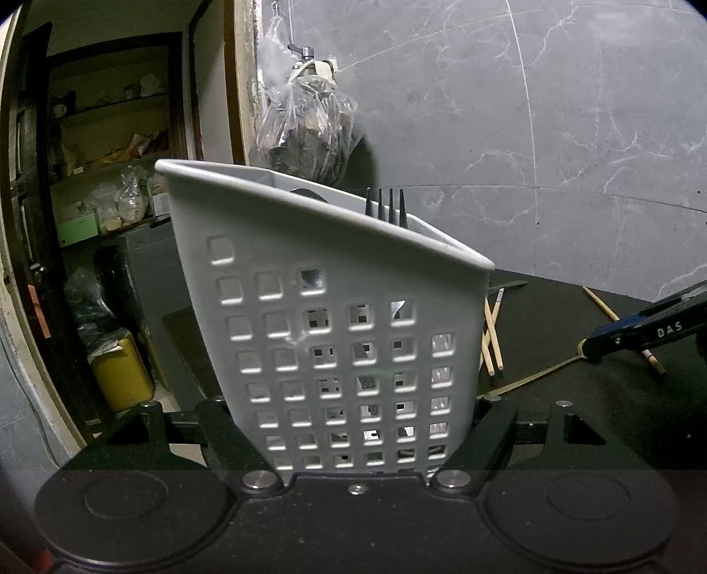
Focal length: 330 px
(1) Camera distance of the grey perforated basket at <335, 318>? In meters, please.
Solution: about 0.078 meters
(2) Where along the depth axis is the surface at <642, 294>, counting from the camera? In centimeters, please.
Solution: about 34.1 centimeters
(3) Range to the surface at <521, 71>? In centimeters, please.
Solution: about 36.0 centimeters
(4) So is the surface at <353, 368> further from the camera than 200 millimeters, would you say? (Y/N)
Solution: N
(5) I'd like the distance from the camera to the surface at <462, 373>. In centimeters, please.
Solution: about 8.5 centimeters
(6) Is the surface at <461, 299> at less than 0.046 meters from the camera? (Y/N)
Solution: N
